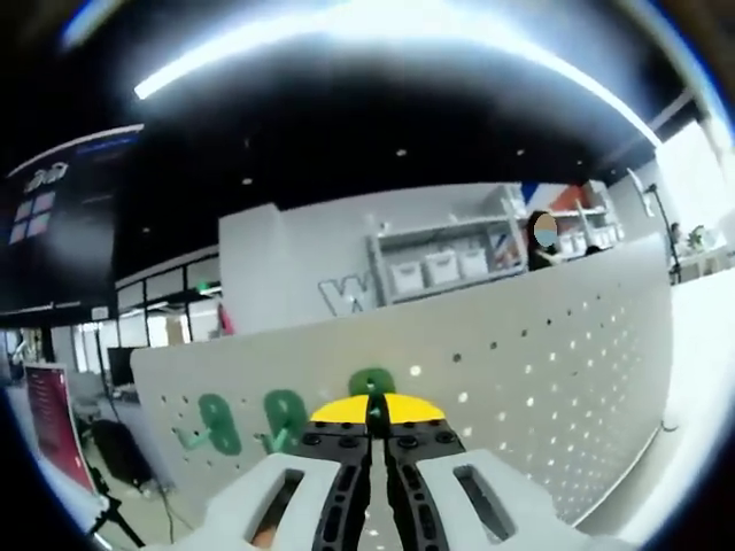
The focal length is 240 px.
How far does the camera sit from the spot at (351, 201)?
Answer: 279 cm
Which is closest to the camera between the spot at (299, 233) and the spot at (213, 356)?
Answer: the spot at (213, 356)
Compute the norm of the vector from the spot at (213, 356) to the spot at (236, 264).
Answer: 269 cm
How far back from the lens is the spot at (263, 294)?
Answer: 240 cm
